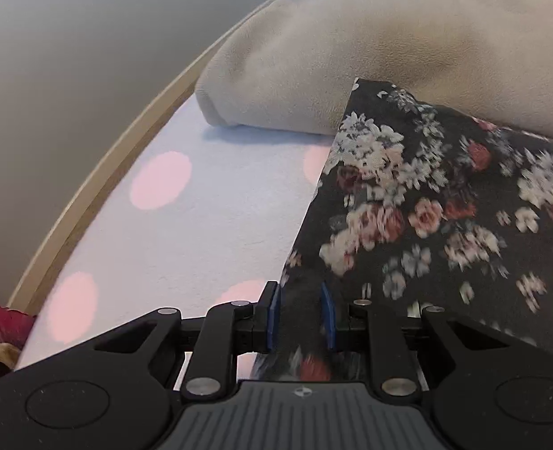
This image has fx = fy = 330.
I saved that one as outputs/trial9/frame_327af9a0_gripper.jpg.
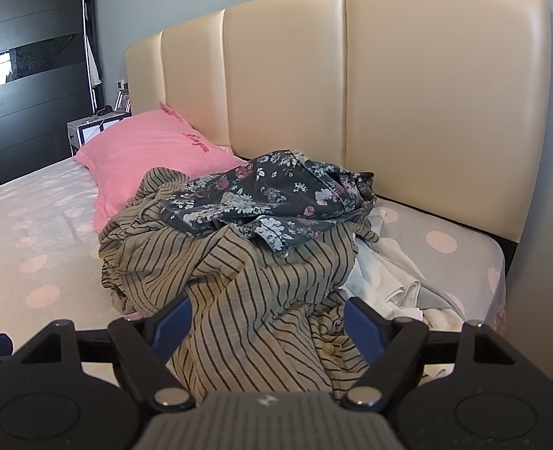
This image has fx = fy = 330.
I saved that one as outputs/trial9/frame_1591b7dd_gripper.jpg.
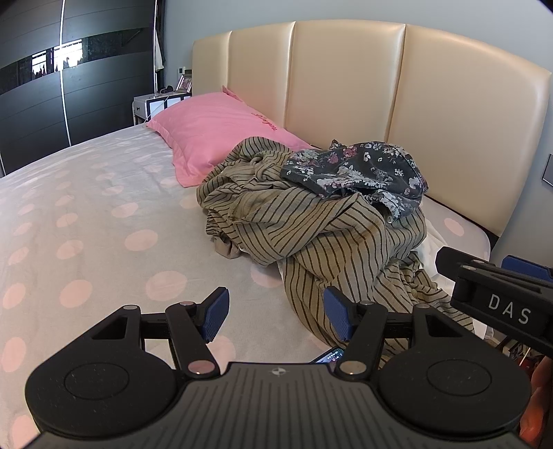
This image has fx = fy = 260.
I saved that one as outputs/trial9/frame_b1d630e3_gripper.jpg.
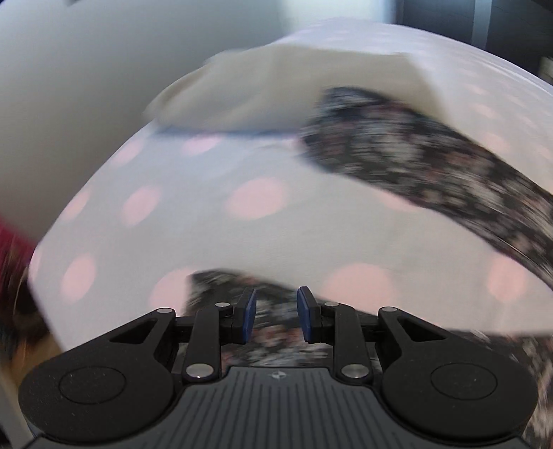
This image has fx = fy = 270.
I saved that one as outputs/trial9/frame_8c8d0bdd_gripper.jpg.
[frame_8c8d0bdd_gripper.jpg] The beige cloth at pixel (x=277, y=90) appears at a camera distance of 394 mm.
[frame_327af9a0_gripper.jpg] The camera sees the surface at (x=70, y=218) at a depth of 1251 mm.
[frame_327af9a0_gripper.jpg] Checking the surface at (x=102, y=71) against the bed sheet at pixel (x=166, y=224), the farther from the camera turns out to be the surface at (x=102, y=71).
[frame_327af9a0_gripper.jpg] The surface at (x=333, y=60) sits 288 mm from the camera.
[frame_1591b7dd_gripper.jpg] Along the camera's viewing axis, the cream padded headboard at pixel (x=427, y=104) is 586 mm out.
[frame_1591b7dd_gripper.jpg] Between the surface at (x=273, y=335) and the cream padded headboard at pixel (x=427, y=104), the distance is 547 mm.
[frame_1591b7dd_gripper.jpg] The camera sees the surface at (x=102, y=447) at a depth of 39 mm.
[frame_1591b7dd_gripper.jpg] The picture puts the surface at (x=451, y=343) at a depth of 81 mm.
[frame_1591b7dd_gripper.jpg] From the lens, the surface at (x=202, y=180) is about 487 mm away.
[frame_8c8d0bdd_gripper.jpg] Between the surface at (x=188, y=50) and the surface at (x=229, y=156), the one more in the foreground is the surface at (x=229, y=156).
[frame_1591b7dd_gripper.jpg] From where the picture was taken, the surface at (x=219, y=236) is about 341 mm away.
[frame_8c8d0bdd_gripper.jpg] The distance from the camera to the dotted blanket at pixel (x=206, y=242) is 307 mm.
